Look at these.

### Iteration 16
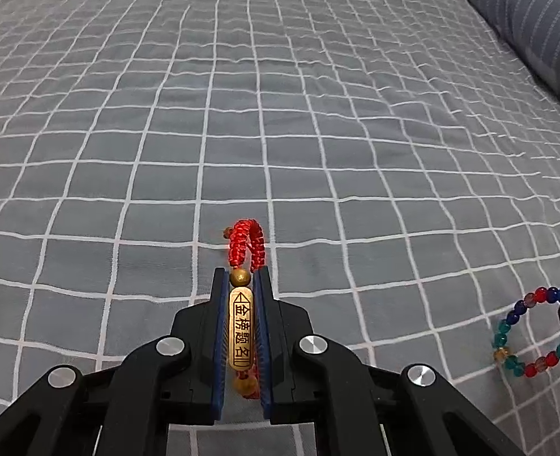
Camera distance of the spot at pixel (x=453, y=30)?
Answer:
roughly 0.601 m
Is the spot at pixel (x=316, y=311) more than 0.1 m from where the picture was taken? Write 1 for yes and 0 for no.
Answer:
1

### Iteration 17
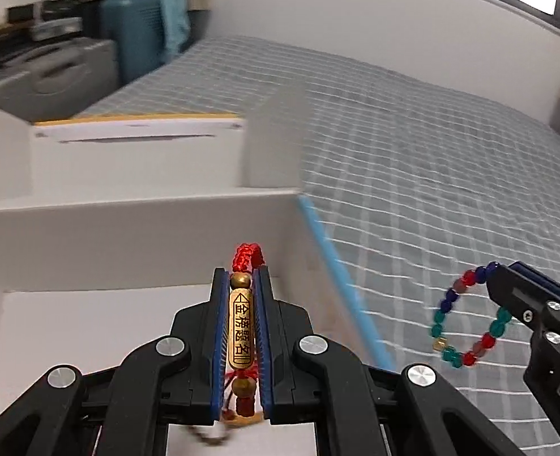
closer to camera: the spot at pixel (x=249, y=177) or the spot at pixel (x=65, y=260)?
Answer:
the spot at pixel (x=65, y=260)
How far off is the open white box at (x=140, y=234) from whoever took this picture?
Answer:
roughly 0.309 m
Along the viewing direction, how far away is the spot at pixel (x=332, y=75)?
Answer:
roughly 1.042 m
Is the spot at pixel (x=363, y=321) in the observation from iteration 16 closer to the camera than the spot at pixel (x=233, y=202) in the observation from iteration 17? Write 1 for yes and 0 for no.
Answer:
1
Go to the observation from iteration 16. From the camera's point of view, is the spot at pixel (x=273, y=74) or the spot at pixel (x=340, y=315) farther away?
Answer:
the spot at pixel (x=273, y=74)
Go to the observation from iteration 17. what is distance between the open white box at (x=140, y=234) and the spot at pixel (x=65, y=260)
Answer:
roughly 0.089 m
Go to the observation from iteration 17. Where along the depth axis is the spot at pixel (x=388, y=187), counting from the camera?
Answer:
roughly 0.631 m
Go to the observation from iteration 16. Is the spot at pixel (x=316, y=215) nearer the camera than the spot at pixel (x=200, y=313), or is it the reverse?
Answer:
the spot at pixel (x=200, y=313)
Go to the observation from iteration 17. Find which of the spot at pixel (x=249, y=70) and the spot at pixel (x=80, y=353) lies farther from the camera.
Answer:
the spot at pixel (x=249, y=70)
